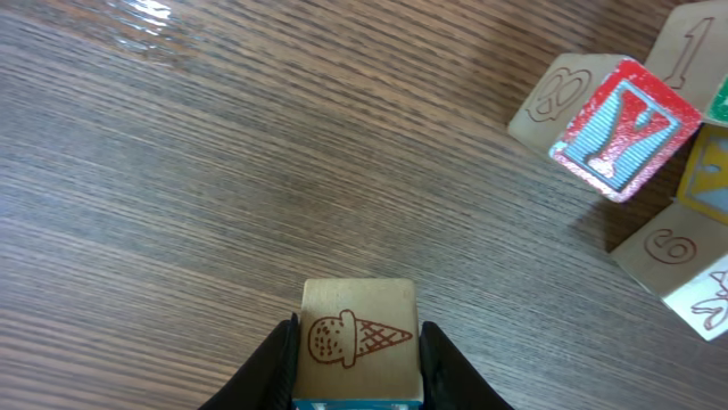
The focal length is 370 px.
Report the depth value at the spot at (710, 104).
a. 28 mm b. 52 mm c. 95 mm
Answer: c.
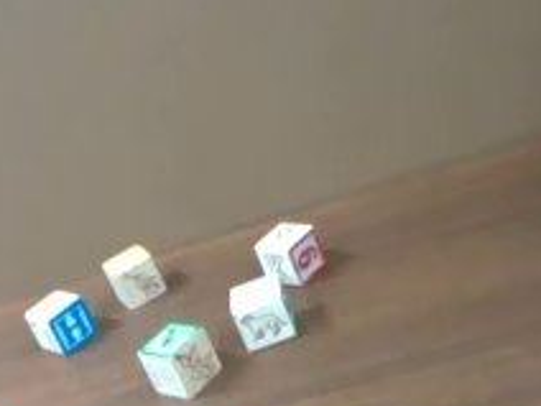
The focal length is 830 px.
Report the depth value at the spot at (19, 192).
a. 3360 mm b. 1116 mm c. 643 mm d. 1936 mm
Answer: c.
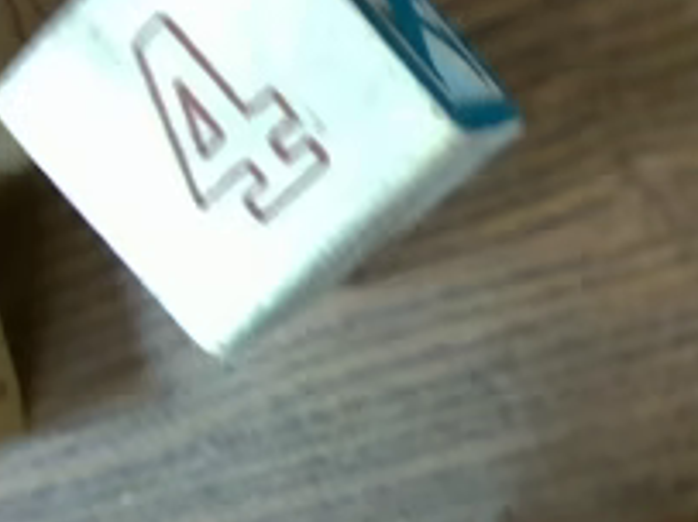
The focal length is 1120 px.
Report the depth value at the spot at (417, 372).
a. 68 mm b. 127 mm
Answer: b.
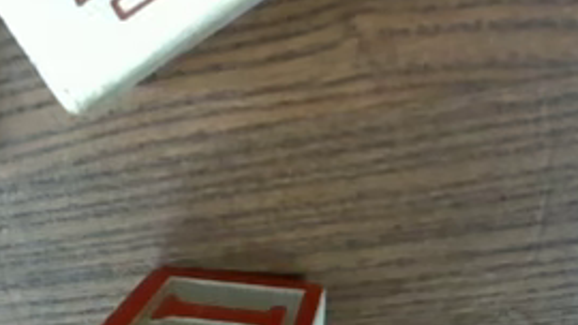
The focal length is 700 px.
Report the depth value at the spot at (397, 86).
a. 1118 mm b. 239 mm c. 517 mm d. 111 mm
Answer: d.
